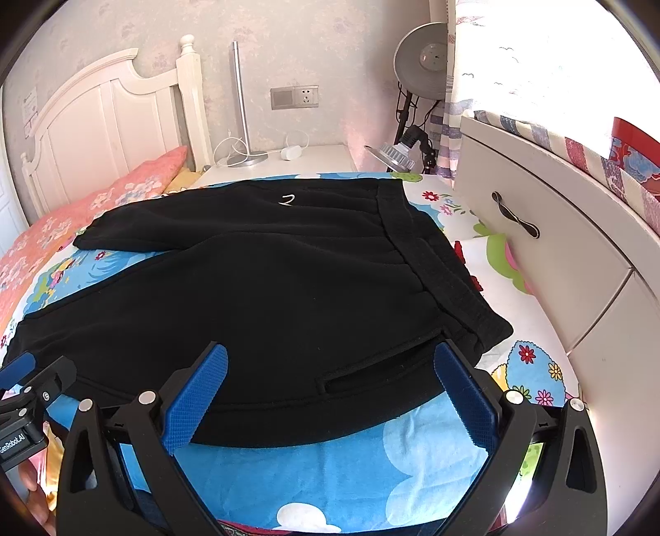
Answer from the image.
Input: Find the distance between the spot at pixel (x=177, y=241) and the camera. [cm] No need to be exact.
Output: 33 centimetres
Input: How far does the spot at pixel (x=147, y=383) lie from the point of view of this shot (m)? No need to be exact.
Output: 0.18 metres
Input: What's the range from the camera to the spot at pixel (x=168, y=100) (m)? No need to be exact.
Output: 0.65 metres
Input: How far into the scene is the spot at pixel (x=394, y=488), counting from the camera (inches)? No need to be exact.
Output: 5 inches
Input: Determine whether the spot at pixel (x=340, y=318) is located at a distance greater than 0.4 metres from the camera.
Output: No
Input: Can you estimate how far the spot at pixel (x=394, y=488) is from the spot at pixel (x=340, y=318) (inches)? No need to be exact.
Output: 6 inches
